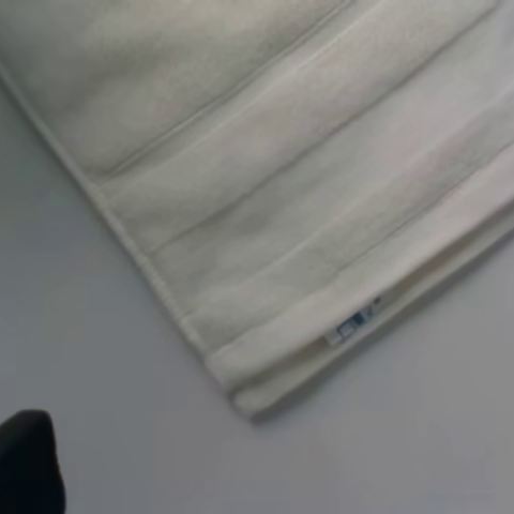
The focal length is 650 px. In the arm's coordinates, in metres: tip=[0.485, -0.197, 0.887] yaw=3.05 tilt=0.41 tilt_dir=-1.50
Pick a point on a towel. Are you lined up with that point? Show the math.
Towel: pixel (298, 163)
Where the gripper would land: (310, 336)
Offset right in the image ≈ -0.005 m
Offset up in the image ≈ 0.069 m
Image right, in the arm's axes = (cos(yaw), sin(yaw)) = (cos(3.05), sin(3.05)) = (-0.996, 0.091)
Image up, in the arm's axes = (-sin(yaw), cos(yaw)) = (-0.091, -0.996)
Move = offset right × image right + offset up × image up = -0.005 × (-0.996, 0.091) + 0.069 × (-0.091, -0.996) = (-0.001, -0.069) m
New position = tip + move = (0.485, -0.197) + (-0.001, -0.069) = (0.484, -0.266) m
Distance to move = √((-0.001)² + (-0.069)²) = 0.069 m
Lined up (within 0.02 m)? 0.069 ≥ 0.02, so no
